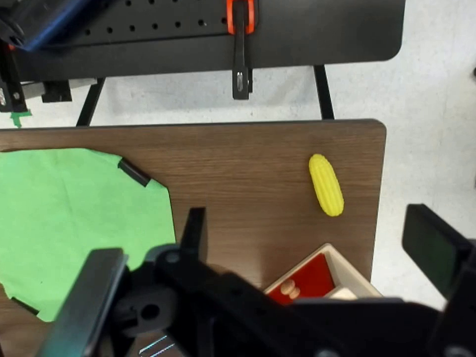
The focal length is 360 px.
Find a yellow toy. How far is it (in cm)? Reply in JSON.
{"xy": [321, 170], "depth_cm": 48.4}
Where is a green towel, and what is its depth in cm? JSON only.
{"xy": [61, 206], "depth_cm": 53.3}
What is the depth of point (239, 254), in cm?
55.7
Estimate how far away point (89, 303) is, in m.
0.090
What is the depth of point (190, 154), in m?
0.507
